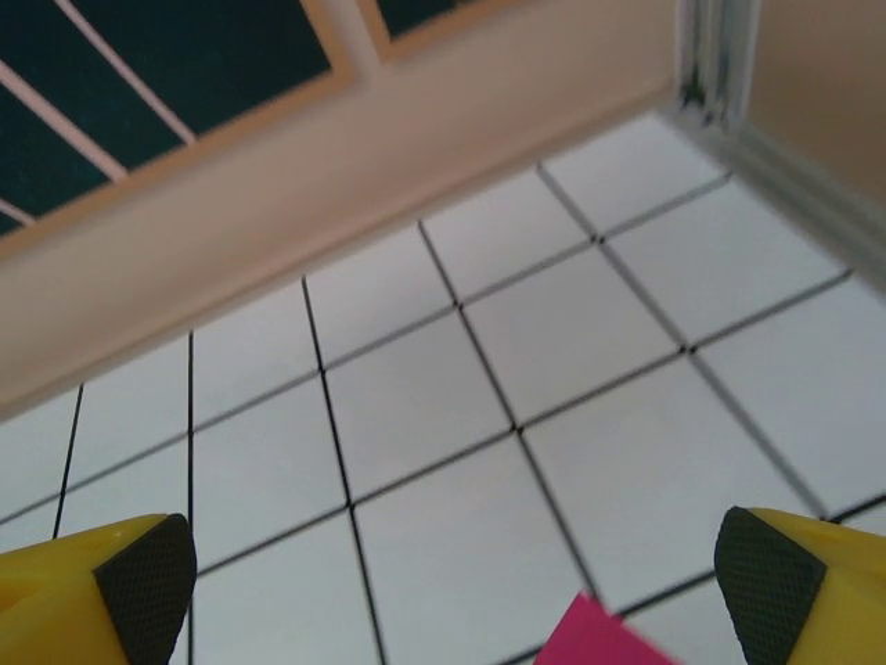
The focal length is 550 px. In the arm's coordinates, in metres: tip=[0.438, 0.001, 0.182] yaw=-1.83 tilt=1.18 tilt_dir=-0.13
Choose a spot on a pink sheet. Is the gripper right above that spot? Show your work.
Pink sheet: at (595, 642)
Where the gripper would land: below the picture
Error right in the picture ≈ 0.005 m
Error up in the picture ≈ 0.015 m
Picture right, in the arm's axes = (cos(yaw), sin(yaw)) = (cos(-1.83), sin(-1.83)) = (-0.256, -0.967)
Picture up, in the arm's axes = (-sin(yaw), cos(yaw)) = (0.967, -0.256)
Move = error right × picture right + error up × picture up = 0.005 × (-0.256, -0.967) + 0.015 × (0.967, -0.256) = (0.013, -0.009) m
New position = tip + move = (0.438, 0.001) + (0.013, -0.009) = (0.451, -0.008) m
Distance to move = √(0.013² + (-0.009)²) = 0.016 m
Lined up (within 0.02 m)? 0.016 < 0.02, so yes
